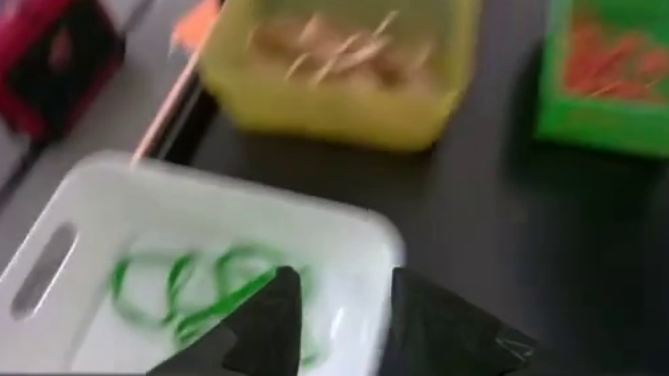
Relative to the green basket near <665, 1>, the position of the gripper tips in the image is lower.
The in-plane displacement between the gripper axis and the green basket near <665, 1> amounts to 26.9 centimeters right and 9.6 centimeters up.
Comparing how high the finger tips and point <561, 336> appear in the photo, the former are higher.
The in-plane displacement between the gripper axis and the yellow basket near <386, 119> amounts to 4.4 centimeters right and 1.2 centimeters up.
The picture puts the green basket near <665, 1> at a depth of 33.4 centimeters.
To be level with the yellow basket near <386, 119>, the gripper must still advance 21.3 centimeters.
